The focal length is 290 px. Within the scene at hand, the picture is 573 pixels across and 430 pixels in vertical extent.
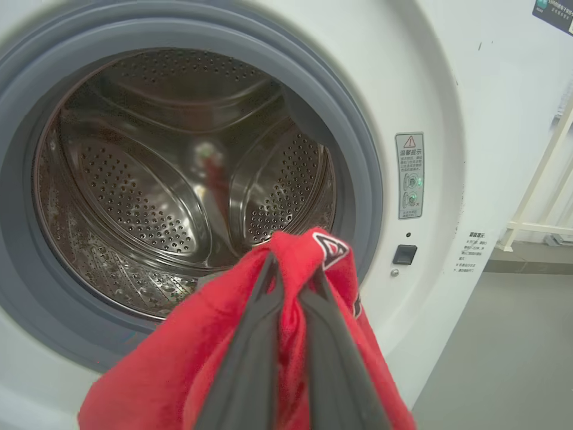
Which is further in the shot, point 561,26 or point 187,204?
point 187,204

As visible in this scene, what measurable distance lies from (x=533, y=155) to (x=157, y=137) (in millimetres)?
522

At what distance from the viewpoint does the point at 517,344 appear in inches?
34.79

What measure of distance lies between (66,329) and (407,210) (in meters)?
0.313

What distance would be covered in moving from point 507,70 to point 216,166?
0.458 metres

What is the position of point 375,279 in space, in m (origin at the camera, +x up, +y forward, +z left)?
(-0.065, 0.292, -0.089)

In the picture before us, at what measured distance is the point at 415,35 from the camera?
0.196 metres

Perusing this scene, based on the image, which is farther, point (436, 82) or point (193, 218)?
point (193, 218)

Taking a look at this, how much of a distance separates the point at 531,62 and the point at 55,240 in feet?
1.465

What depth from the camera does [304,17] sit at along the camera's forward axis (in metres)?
0.180

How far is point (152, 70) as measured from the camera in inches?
17.73

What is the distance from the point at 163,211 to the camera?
562 millimetres

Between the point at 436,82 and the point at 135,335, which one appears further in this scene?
the point at 135,335

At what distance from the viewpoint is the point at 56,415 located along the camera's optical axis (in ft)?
0.863

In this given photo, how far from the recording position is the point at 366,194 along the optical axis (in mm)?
247

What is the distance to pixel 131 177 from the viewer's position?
51.7 cm

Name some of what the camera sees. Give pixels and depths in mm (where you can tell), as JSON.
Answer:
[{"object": "red cloth", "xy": [171, 375]}, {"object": "drum", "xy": [147, 178], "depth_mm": 529}]

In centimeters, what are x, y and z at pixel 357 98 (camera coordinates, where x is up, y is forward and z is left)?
(8.6, 21.3, -5.3)
